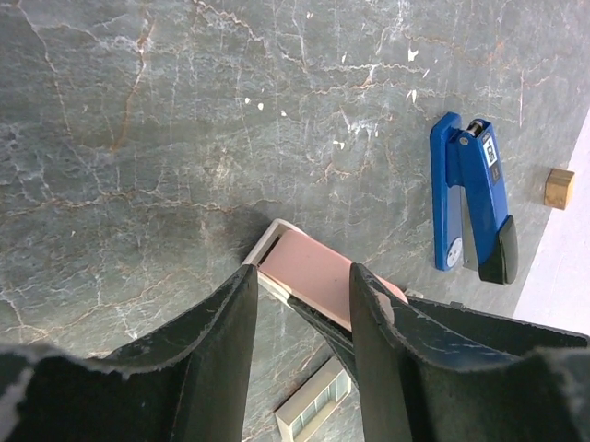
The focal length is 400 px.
At what distance from the camera does pixel (x=214, y=277) appear? Use millimetres.
Answer: 175
Depth estimate for pixel (x=305, y=345), please. Use millimetres.
Answer: 245
Report the depth value at pixel (x=241, y=168). Use millimetres.
Answer: 168
how far between pixel (x=305, y=345) and pixel (x=411, y=316)
Use millimetres.
Answer: 163
Determine whether pixel (x=49, y=170) is located at a distance greater than 200 mm from the camera. Answer yes or no.
Answer: no
I want to know how far pixel (x=125, y=190) is from the camera. Use millimetres.
Answer: 136
pixel (x=214, y=319) further than 120 mm from cam
Answer yes or no.
Answer: no
